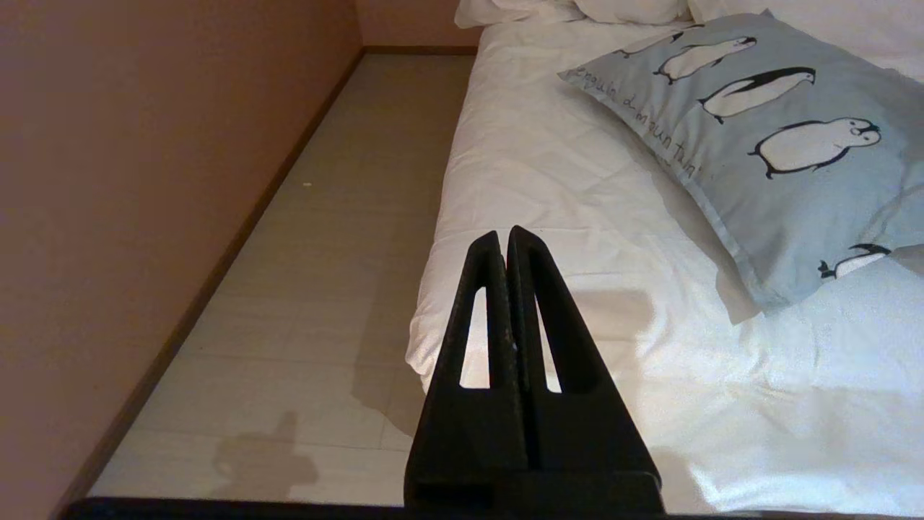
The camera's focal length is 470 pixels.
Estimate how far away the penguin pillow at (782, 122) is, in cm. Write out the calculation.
Physical size ≈ 25.5 cm
Opposite edges: (694, 199), (857, 58)
Size in the image = √((857 − 694)² + (199 − 58)²) = 216 px
Distance = focal length × physical size / size in the image = 470 × 25.5 / 216 = 55.5 cm
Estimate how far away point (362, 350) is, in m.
1.152
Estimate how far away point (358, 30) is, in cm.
228.1
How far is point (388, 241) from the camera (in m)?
1.403
